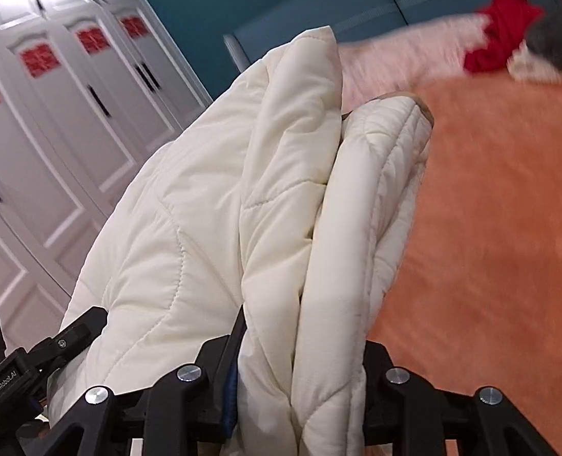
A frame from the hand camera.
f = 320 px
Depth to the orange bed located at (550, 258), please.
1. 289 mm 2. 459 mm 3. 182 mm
1
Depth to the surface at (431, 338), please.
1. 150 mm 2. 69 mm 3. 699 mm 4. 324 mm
4
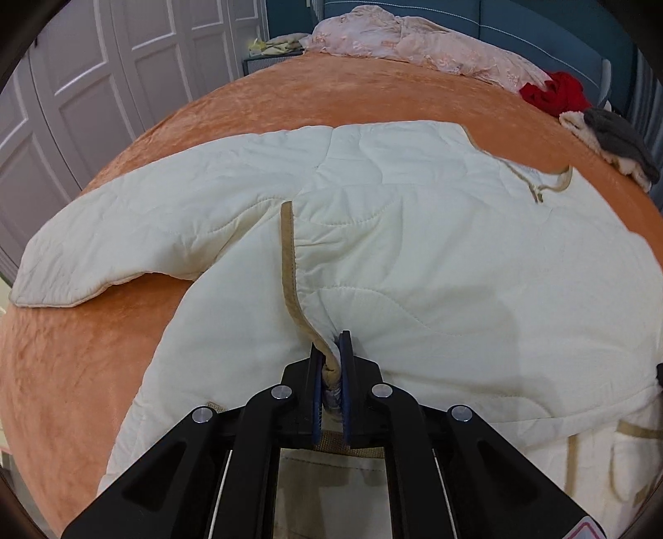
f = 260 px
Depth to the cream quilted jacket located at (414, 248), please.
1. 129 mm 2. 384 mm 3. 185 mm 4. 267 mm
1
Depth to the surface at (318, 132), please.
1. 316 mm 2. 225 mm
2
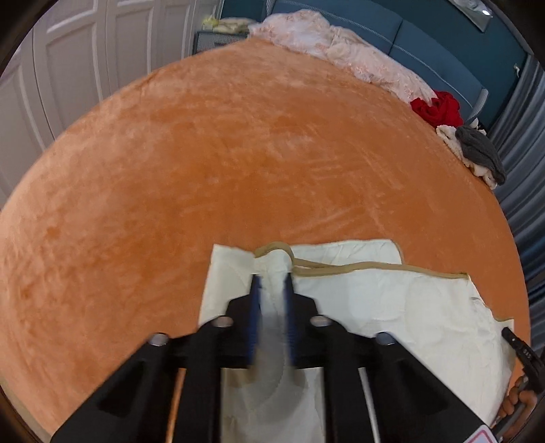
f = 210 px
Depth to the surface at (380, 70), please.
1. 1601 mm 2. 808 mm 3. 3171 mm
2
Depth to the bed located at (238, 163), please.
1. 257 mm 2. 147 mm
1
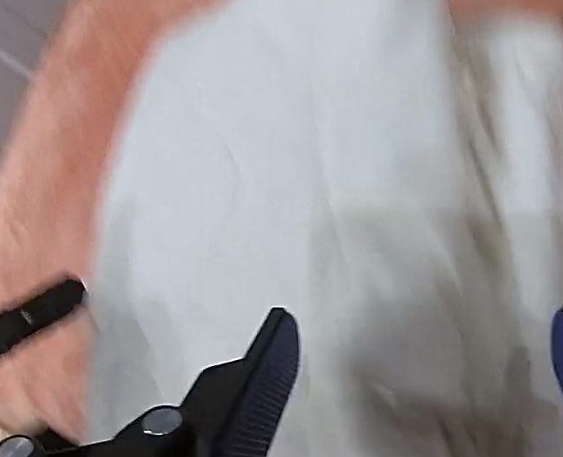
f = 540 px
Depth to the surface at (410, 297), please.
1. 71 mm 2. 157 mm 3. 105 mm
2
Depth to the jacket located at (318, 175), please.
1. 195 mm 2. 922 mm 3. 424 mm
1
